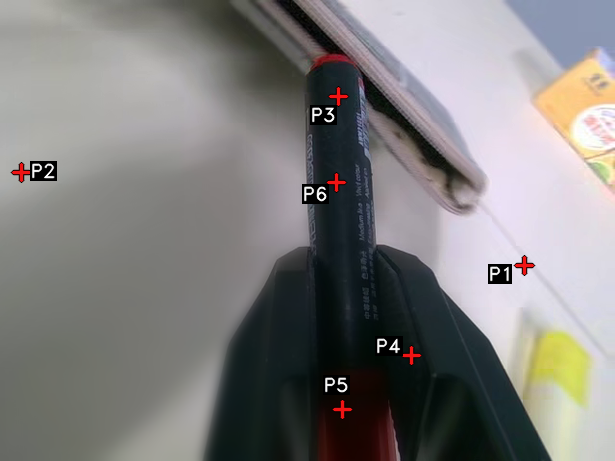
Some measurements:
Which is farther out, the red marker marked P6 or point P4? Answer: the red marker marked P6
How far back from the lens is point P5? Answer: 0.072 m
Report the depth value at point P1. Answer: 0.237 m
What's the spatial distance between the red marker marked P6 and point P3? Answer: 0.027 m
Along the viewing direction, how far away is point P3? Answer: 0.105 m
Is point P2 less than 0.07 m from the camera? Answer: no
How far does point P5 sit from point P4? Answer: 0.021 m
